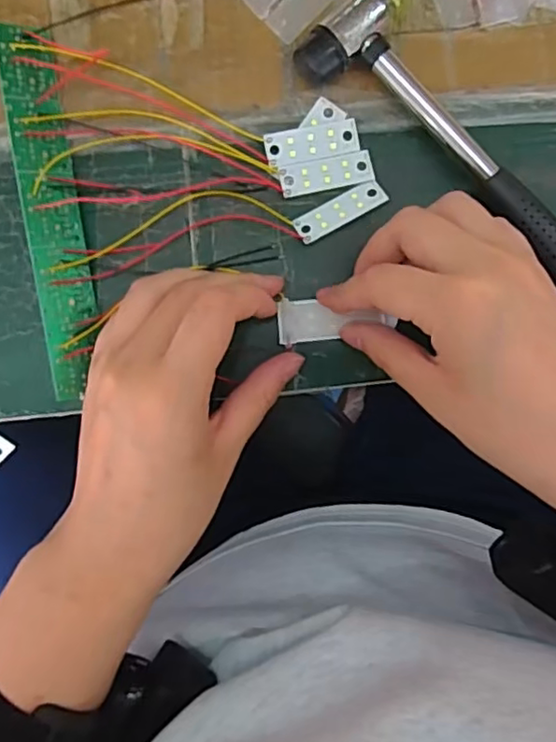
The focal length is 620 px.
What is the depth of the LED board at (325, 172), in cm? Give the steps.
Endpoints: (280, 185), (372, 165)
Actual span ~ 4.6 cm
Span in the image = sqrt((372 - 280)**2 + (185 - 165)**2) = 94 px
Depth = focal length * actual span / span in the image = 620 * 4.6 / 94 = 30.3 cm
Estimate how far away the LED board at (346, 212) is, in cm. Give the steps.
Endpoints: (296, 235), (382, 188)
Actual span ~ 4.8 cm
Span in the image = sqrt((382 - 296)**2 + (235 - 188)**2) = 98 px
Depth = focal length * actual span / span in the image = 620 * 4.8 / 98 = 30.4 cm
